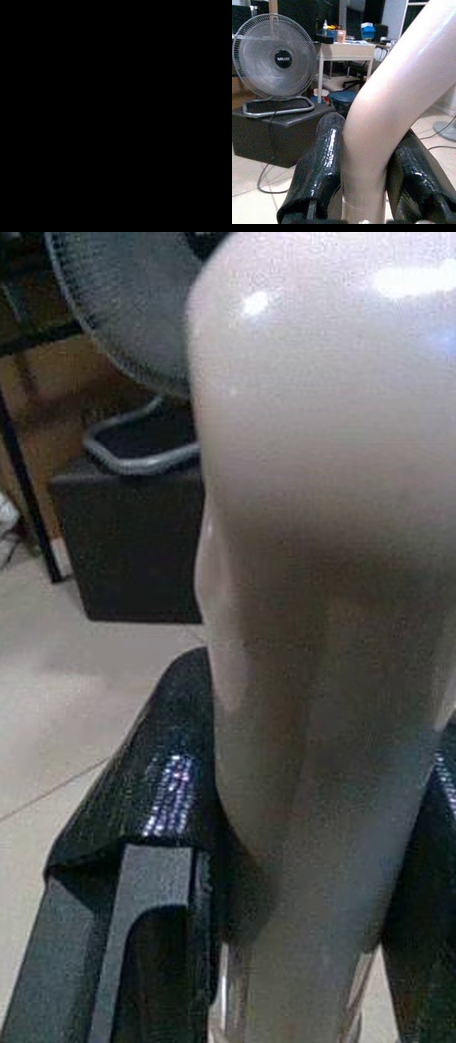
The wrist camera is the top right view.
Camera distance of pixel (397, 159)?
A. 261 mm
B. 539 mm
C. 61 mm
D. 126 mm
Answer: C.
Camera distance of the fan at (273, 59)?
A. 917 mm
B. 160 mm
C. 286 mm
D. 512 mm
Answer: A.
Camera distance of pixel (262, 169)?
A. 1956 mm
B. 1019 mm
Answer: B.
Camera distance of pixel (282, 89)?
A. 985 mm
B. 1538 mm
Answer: A.
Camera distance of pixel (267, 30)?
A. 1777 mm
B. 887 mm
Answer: B.
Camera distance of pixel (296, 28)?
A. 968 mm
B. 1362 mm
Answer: A.
